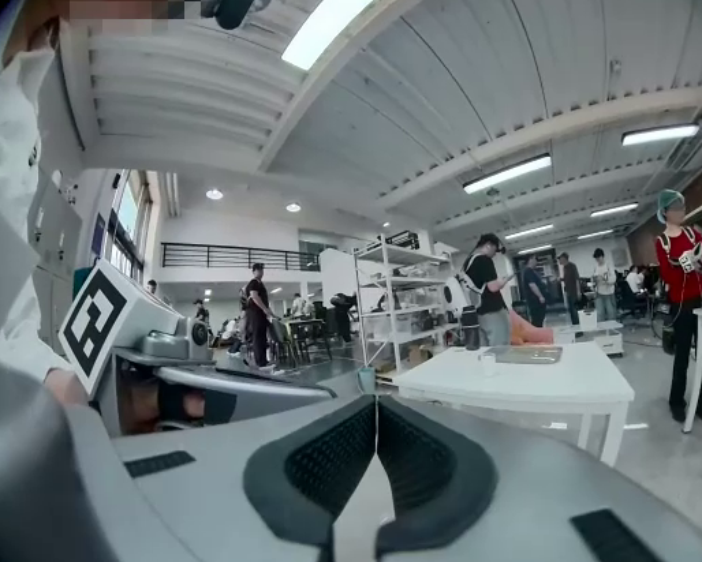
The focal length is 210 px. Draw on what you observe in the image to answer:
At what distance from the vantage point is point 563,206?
316.0cm

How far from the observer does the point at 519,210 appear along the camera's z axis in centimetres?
365.6

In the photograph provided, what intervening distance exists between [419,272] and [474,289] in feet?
5.336

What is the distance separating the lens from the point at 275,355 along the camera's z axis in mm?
3803

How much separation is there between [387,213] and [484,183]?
170.9 cm

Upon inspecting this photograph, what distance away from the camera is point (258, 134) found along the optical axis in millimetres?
1802

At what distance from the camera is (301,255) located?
884.1 centimetres

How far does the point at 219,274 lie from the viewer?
6.809 meters

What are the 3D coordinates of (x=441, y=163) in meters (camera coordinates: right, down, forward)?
(1.195, -1.644, 2.455)

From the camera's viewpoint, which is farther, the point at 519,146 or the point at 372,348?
the point at 372,348

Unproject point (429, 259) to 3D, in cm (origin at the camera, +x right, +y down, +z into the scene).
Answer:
(132.3, -37.1, 333.3)

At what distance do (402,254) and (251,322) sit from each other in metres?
2.849

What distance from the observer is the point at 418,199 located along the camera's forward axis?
11.542ft

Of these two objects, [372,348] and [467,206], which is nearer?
[372,348]

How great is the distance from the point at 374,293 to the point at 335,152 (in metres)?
4.497

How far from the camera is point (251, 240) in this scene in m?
7.591

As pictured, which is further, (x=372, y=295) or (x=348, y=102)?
(x=372, y=295)

